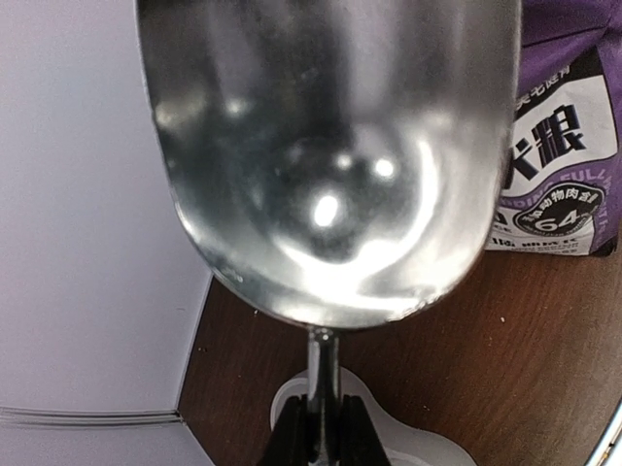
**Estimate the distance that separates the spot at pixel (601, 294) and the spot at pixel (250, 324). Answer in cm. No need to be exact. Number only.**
52

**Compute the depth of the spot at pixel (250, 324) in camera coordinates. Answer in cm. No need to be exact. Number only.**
56

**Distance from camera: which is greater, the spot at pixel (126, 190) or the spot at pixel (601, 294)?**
spot at pixel (126, 190)

